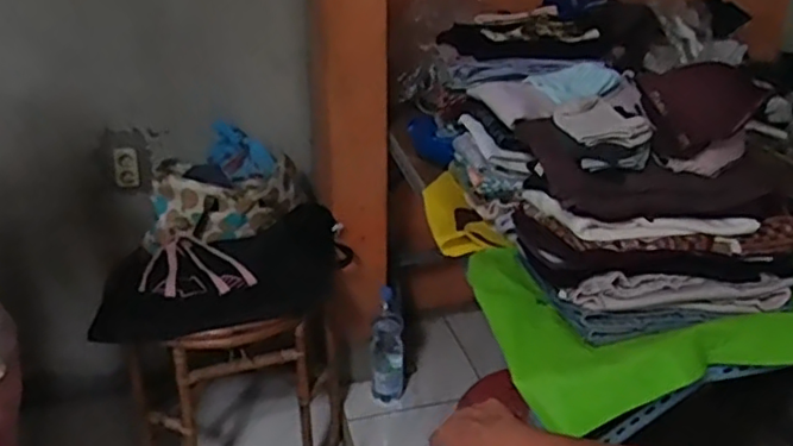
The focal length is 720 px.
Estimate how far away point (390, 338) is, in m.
1.915
